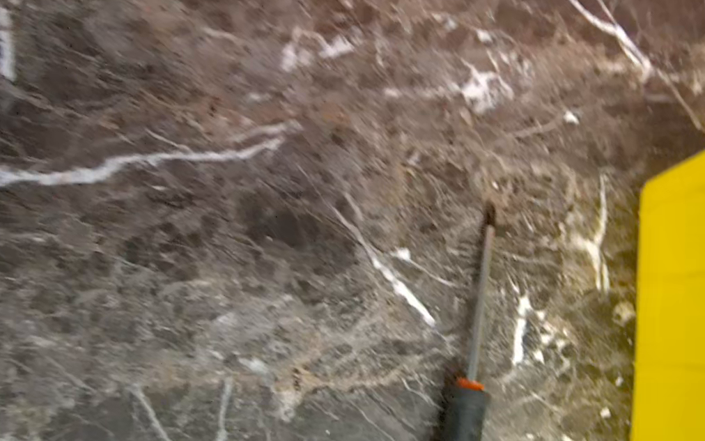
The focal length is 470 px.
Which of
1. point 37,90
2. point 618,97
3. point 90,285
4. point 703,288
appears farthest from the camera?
point 618,97

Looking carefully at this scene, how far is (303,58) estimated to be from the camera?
0.969 ft

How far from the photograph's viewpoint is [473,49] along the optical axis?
1.002 ft

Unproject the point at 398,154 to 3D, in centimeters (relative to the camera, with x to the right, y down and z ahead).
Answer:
(2.9, -3.6, 28.5)

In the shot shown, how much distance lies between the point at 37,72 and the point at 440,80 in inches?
8.79

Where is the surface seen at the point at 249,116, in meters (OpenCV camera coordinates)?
(-0.056, -0.054, 0.284)

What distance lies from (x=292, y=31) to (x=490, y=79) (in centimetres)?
12.4

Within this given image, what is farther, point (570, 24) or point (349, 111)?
point (570, 24)

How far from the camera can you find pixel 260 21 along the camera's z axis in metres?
0.299

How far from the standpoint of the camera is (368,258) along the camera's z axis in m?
0.269

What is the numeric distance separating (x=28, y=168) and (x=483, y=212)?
247 mm

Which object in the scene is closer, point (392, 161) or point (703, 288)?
point (703, 288)

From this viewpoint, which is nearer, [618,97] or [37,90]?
[37,90]

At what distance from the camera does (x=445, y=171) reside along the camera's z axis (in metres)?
0.284

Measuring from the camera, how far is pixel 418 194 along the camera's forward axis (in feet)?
0.919

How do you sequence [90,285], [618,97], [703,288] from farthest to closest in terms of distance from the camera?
1. [618,97]
2. [90,285]
3. [703,288]

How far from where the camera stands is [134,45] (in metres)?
0.290

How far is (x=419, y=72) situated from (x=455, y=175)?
0.064 metres

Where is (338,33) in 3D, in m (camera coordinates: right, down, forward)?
(-0.006, -0.105, 0.301)

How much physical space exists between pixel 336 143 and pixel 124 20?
133mm

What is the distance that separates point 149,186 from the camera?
0.271 m

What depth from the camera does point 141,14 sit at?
29.5 centimetres

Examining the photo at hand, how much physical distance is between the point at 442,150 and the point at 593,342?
14.2 cm
